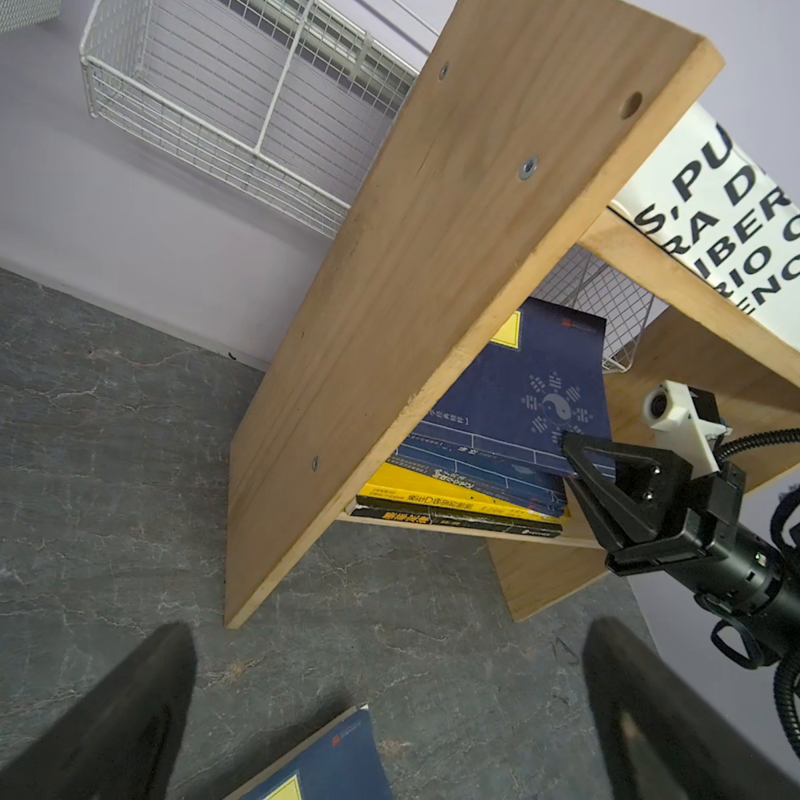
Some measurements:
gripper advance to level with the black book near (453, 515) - 20.2 centimeters
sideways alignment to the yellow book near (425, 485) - Right by 3.4 centimeters
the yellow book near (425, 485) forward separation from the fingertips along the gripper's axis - 19.4 centimeters
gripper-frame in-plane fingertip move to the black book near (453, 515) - Right by 5.8 centimeters / down by 14.0 centimeters
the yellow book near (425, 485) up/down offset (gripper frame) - Down by 10.7 centimeters
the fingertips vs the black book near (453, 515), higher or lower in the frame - Lower
